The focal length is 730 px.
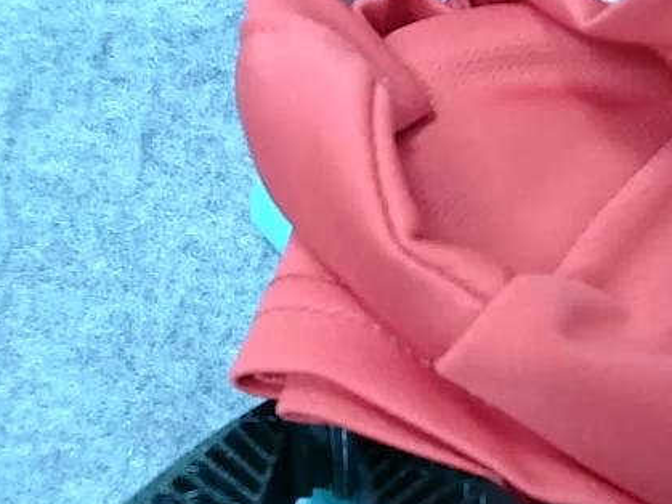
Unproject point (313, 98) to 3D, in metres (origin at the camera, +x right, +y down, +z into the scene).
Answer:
(-0.003, -0.020, 0.097)

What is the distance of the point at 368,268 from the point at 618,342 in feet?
0.102

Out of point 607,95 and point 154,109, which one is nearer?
point 607,95

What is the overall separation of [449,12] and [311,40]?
1.70 inches

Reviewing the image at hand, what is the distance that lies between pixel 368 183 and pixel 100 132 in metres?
0.113

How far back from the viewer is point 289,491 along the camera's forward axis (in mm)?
113

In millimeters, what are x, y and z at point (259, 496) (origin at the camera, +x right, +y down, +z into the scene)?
(-10, 32, 96)

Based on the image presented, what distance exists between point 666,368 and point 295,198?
0.168 feet

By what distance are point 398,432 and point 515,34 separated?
2.92 inches

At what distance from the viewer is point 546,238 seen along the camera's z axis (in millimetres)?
111

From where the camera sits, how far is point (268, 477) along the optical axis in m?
0.101

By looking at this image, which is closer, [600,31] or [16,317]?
[600,31]

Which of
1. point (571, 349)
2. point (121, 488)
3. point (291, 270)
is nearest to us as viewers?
point (571, 349)

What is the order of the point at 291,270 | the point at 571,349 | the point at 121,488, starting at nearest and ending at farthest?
the point at 571,349 < the point at 291,270 < the point at 121,488

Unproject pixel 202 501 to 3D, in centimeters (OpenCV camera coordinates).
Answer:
(-1.7, 3.2, 9.4)

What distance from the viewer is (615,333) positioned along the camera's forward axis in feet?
0.288

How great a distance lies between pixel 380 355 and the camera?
0.094 meters

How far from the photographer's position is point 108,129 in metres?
0.180

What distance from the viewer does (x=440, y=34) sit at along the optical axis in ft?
0.433

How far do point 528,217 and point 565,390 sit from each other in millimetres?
40

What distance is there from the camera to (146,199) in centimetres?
17.3

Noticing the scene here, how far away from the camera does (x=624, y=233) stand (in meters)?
0.107

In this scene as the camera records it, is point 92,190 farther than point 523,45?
Yes
